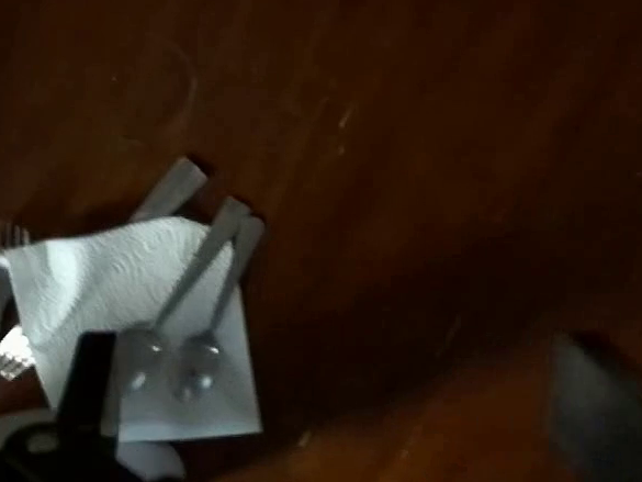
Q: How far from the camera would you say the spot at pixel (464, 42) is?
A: Approximately 47.0 centimeters.
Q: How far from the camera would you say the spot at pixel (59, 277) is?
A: Approximately 50.1 centimeters.
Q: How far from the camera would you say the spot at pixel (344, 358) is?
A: Approximately 55.0 centimeters.
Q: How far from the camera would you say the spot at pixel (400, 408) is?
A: Approximately 57.0 centimeters.
